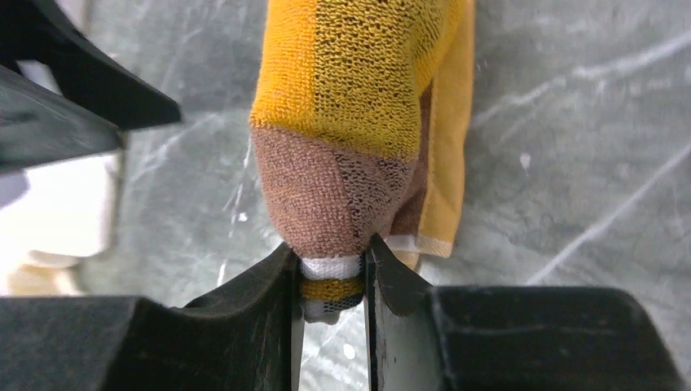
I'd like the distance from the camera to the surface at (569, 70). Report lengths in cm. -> ~12.6 centimeters
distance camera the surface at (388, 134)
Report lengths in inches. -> ~4.4 inches
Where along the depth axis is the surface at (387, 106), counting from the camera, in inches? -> ~4.3 inches
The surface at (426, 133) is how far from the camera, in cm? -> ~14.3 centimeters
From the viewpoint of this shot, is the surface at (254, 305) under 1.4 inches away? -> no
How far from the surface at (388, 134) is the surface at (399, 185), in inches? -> ~0.7 inches
